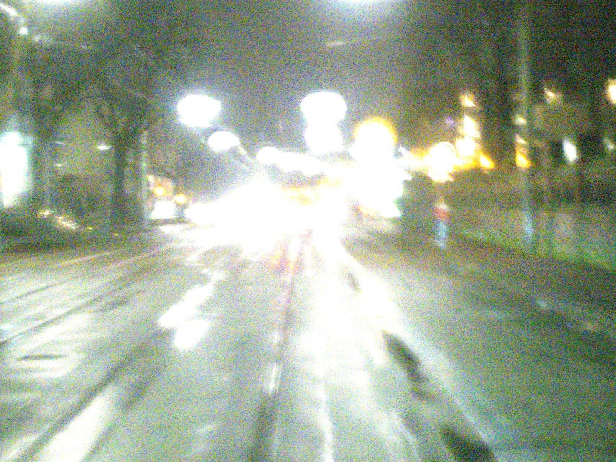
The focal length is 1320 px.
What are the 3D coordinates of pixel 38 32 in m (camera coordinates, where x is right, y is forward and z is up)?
(-8.40, 41.13, 6.17)

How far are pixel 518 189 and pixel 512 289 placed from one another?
18.0 meters

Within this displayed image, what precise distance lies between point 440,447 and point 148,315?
9870 mm

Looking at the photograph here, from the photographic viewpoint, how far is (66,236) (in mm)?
52197

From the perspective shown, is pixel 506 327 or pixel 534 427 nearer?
pixel 534 427

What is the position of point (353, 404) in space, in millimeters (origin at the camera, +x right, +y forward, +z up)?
(336, 9794, -1282)

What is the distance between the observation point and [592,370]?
39.6 feet

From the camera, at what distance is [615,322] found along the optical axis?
53.3ft

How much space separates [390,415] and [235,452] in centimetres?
171

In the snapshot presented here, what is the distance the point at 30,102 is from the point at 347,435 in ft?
134

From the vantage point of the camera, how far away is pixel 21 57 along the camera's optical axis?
4045cm

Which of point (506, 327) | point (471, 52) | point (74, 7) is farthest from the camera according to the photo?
point (471, 52)

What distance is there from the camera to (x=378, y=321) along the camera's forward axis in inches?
649

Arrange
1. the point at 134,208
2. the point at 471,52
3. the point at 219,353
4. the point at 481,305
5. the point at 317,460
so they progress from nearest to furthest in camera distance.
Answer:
the point at 317,460 → the point at 219,353 → the point at 481,305 → the point at 471,52 → the point at 134,208

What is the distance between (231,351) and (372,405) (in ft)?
11.8

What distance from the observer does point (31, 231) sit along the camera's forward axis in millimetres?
48736

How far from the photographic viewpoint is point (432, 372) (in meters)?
12.0

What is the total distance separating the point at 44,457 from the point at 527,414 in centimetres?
358

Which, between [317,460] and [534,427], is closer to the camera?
[317,460]

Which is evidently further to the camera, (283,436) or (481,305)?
(481,305)

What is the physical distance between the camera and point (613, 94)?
136ft

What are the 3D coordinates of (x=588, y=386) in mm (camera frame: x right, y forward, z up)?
(2325, 10929, -1279)

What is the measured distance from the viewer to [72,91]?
48857mm
